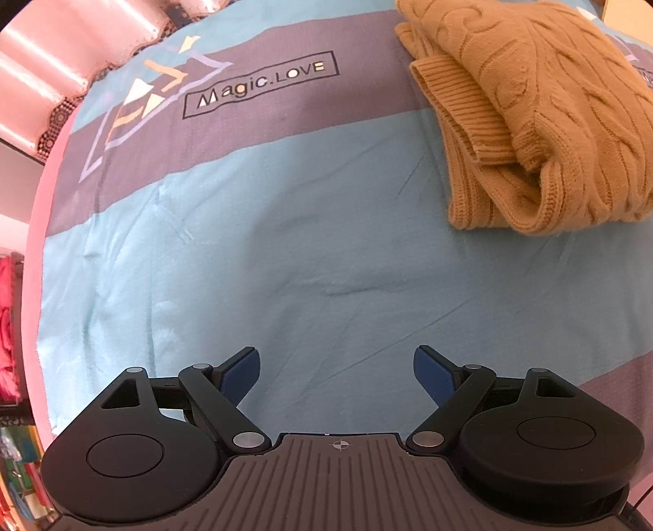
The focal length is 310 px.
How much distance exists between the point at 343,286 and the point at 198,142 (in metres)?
0.19

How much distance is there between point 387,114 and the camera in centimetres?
22.0

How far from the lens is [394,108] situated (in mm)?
220

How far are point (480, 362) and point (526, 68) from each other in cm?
19.3

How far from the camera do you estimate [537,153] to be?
0.444ft

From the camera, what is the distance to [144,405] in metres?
0.07

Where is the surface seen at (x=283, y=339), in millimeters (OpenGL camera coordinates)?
(-37, -44, -200)

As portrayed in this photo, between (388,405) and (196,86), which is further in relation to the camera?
(196,86)

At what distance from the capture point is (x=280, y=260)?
0.21 metres

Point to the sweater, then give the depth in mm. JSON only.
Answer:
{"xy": [551, 123], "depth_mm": 117}

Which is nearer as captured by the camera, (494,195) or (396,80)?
(494,195)

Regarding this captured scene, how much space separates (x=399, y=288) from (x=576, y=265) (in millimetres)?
141

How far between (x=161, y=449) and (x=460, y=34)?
24.4cm

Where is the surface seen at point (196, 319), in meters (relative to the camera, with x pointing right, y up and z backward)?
(-0.107, -0.034, -0.211)

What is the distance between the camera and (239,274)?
0.21 m

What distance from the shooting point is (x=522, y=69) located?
127 millimetres

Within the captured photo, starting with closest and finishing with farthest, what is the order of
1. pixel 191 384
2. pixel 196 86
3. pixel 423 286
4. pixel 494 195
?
1. pixel 191 384
2. pixel 494 195
3. pixel 423 286
4. pixel 196 86

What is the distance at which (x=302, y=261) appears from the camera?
20.8cm
